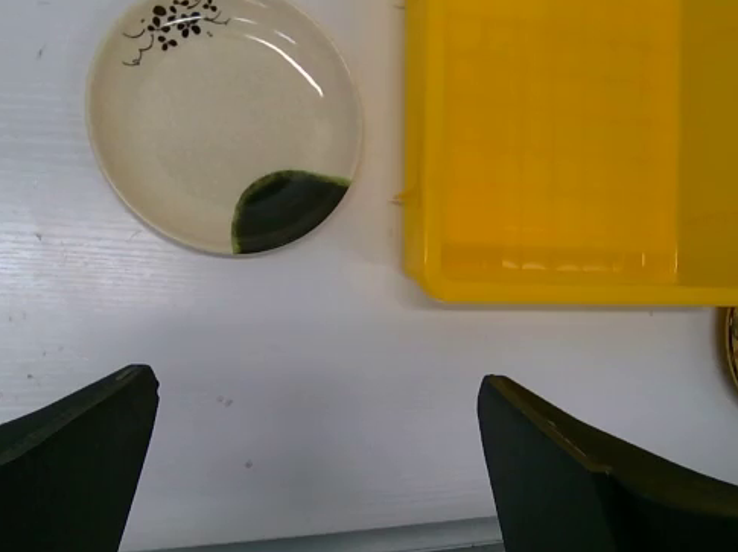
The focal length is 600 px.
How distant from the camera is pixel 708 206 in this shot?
0.429m

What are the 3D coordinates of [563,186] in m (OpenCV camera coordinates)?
(0.132, -0.061, 0.419)

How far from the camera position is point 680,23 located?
0.457 metres

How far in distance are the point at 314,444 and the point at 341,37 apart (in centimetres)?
24.7

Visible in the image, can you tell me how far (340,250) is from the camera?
0.363 meters

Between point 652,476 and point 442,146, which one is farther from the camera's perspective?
point 442,146

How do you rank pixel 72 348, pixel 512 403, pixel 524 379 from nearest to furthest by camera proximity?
pixel 512 403 < pixel 72 348 < pixel 524 379

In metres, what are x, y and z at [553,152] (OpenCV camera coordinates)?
(0.124, -0.083, 0.417)

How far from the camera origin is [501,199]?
402mm

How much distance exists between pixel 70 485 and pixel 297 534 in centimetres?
27.3

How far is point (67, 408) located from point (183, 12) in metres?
0.290

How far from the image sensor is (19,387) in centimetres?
30.0

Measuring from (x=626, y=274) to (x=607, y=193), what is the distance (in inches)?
2.30

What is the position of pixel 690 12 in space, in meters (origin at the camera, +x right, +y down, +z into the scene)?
(0.230, -0.189, 0.452)

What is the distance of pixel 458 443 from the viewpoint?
386 mm

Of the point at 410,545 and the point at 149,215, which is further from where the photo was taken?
the point at 410,545

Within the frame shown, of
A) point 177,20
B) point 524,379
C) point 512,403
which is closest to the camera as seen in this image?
point 512,403

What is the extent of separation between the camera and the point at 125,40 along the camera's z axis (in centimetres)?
32.4

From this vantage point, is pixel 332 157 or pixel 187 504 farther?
pixel 332 157

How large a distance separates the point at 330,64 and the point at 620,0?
223 mm

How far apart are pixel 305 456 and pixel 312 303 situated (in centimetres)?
9.2

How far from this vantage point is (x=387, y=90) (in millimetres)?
379

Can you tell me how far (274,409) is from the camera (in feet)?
1.134
